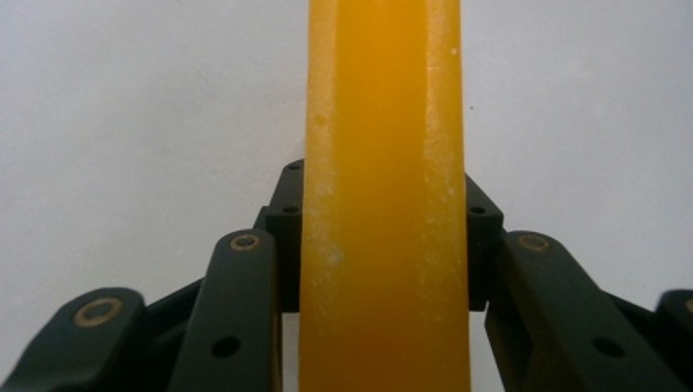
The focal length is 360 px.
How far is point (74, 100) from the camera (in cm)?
12.9
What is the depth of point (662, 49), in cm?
16.0
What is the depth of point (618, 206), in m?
0.15
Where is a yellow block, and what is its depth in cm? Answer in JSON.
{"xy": [383, 342], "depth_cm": 6.9}
